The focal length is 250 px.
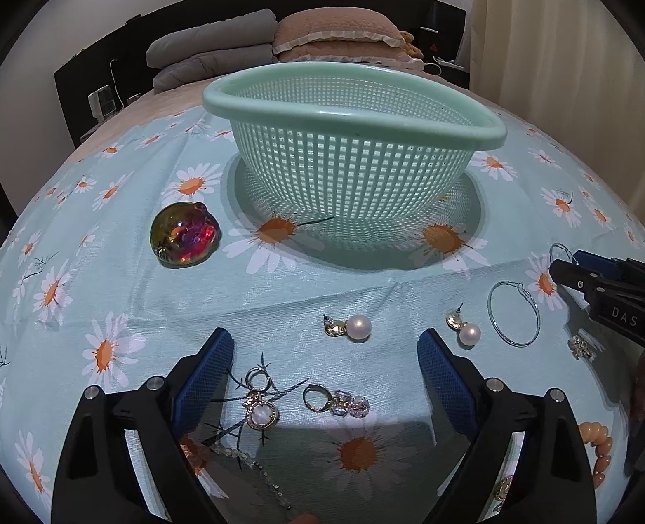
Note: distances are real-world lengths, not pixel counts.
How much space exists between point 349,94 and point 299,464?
0.973ft

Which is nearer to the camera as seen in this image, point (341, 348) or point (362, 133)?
point (362, 133)

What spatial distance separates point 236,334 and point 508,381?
137 mm

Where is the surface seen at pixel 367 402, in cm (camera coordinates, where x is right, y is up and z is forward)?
(1.8, -5.8, 9.2)

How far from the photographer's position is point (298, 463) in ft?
0.247

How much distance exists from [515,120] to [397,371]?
0.670m

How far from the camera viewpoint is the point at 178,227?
12.8 centimetres

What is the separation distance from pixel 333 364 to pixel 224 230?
106 millimetres

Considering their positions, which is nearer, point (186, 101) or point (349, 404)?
point (349, 404)

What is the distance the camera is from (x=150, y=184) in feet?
0.635

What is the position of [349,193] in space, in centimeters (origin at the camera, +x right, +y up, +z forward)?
(1.3, 3.4, 12.2)

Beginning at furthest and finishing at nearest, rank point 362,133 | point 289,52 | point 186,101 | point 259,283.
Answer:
point 289,52 → point 186,101 → point 259,283 → point 362,133

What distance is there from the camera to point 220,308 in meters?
0.119

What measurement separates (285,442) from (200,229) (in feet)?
0.392

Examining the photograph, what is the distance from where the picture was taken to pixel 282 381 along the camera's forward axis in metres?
0.098

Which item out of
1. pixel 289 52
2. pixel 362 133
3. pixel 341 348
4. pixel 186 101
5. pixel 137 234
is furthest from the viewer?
pixel 289 52

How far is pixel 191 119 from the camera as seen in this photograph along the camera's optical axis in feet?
1.074

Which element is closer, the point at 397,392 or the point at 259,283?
the point at 397,392

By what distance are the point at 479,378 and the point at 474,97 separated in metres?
0.855

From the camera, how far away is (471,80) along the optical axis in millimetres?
1064

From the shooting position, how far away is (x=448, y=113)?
6.90 inches

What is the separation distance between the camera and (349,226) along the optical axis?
0.513 feet

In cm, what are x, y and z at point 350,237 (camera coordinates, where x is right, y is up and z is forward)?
(1.6, 1.5, 14.9)
